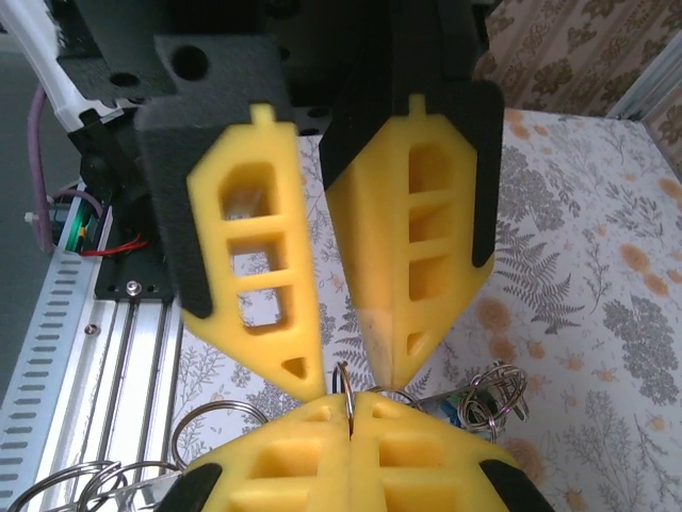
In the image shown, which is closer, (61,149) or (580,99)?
(61,149)

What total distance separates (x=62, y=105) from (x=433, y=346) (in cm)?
33.2

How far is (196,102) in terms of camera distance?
6.9 centimetres

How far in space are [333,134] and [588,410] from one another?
431 mm

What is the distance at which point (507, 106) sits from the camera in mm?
751

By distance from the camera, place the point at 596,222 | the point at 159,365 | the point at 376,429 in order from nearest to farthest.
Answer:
the point at 376,429 → the point at 159,365 → the point at 596,222

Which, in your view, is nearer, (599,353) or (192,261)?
(192,261)

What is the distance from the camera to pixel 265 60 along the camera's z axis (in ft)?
0.24

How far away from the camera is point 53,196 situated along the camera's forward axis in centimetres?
43.0

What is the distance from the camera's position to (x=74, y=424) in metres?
0.33

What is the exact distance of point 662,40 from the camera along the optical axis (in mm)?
659

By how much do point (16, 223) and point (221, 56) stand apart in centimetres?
46.5

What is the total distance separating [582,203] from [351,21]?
0.59 meters

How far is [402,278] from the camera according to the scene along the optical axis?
92mm

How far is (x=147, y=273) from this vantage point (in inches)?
15.84

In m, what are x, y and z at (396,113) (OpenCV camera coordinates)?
(0.010, -0.028, 0.081)

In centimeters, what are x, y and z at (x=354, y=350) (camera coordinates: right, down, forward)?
(1.0, 9.2, 40.6)
